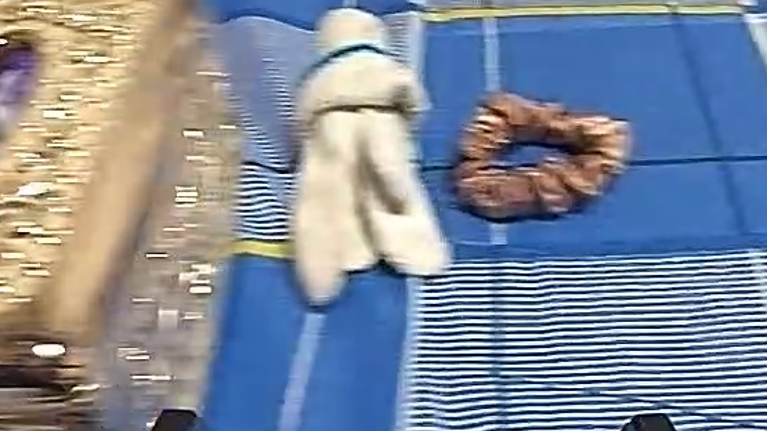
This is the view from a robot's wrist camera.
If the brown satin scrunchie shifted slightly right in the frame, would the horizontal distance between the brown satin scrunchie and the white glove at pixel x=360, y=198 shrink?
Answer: No.
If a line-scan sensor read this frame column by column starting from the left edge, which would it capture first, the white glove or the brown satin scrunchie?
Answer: The white glove.
